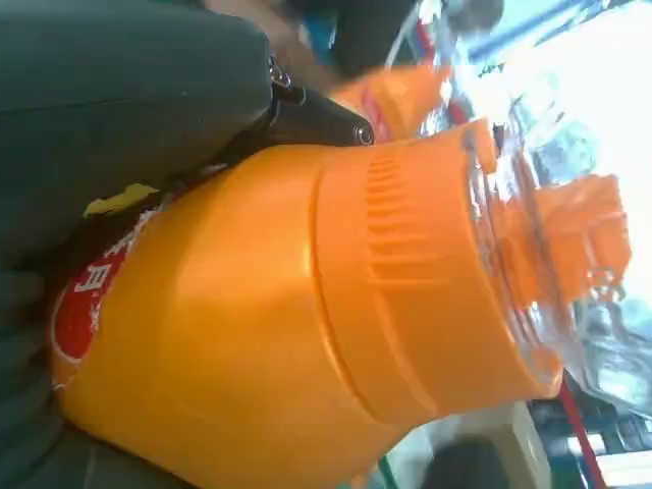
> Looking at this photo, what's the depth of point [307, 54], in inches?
31.8 inches
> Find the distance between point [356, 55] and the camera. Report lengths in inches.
34.1 inches
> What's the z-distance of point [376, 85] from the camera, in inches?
17.2 inches
